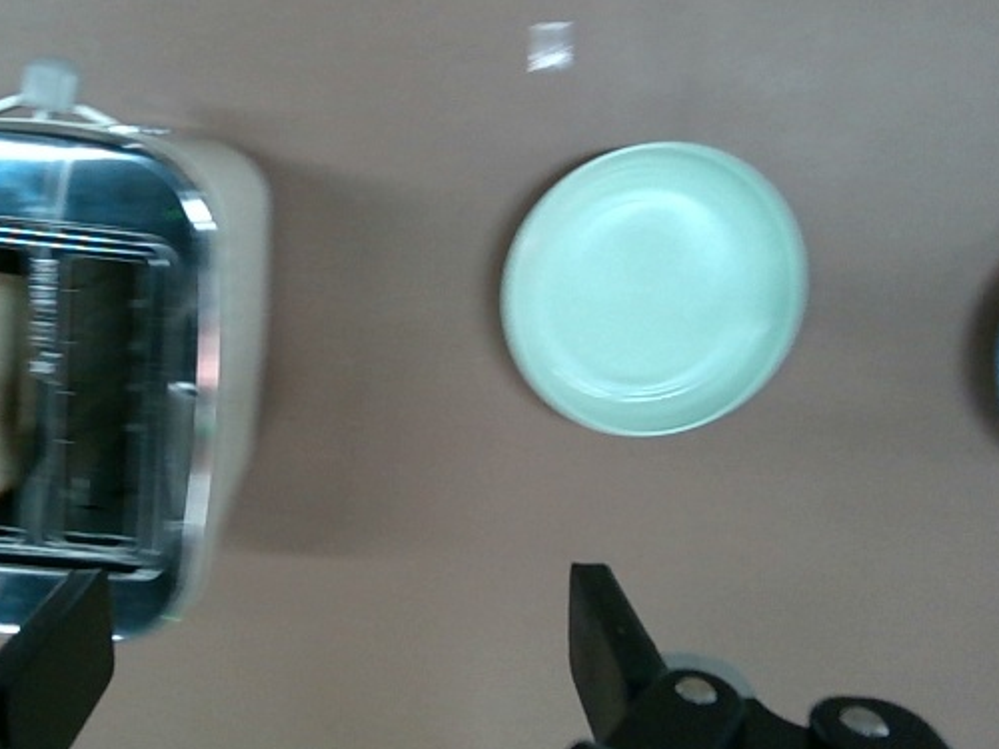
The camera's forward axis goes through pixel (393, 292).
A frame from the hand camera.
Q: From the gripper camera's point of view, where exactly is the toaster? Please answer with x, y, z in centimeters using the axes x right, y down, z forward.
A: (-11.3, -2.7, 33.4)
